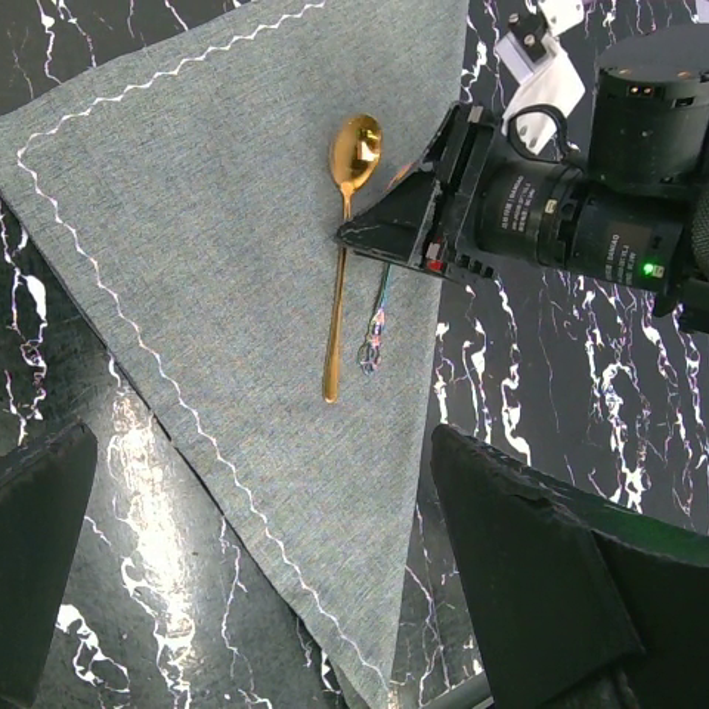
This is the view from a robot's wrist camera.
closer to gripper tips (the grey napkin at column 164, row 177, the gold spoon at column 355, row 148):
The grey napkin.
